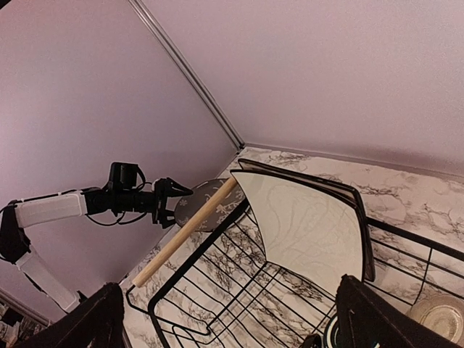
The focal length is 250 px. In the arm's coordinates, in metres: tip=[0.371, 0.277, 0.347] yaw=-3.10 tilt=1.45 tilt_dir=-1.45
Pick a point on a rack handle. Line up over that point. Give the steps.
Rack handle: at (226, 188)
Where the gripper would land: below the picture
Gap right in the picture ≈ -0.083 m
Gap up in the picture ≈ 0.283 m
Picture right, in the arm's axes = (cos(yaw), sin(yaw)) = (cos(-3.10), sin(-3.10)) = (-0.999, -0.042)
Picture up, in the arm's axes = (-sin(yaw), cos(yaw)) = (0.042, -0.999)
Move = gap right · picture right + gap up · picture up = -0.083 · (-0.999, -0.042) + 0.283 · (0.042, -0.999) = (0.095, -0.279) m
Goal = tip + move = (0.371, 0.277) + (0.095, -0.279) = (0.466, -0.002) m
Distance to move = √(0.095² + (-0.279)²) = 0.295 m
Lined up to begin with (within 0.02 m)? 0.295 ≥ 0.02, so no
